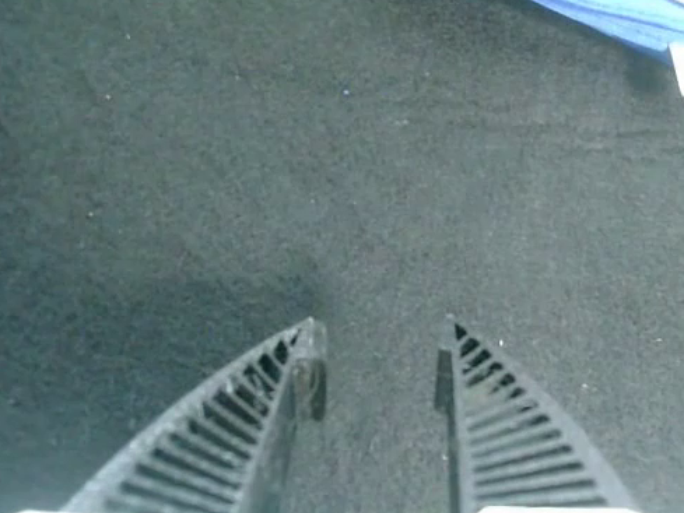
1. What distance is the spot at (16, 495) from the camera at in inches? Reply in plain English.
About 5.8 inches from the camera.
2. Range to the spot at (55, 60) in inches? Reply in plain English.
7.2 inches from the camera.
3. Depth of the spot at (94, 37) from the viewer in inches? Reply in plain English.
About 7.4 inches.
4. From where this photo was taken, how far away is the spot at (452, 315) in inches? Reply in plain English.
It's about 7.0 inches away.
5. Depth reading at the spot at (476, 468) in inches? Reply in plain English.
Somewhere near 3.6 inches.
6. What depth does the camera see the spot at (221, 267) at in inches? Reply in plain English.
Depth: 6.8 inches.
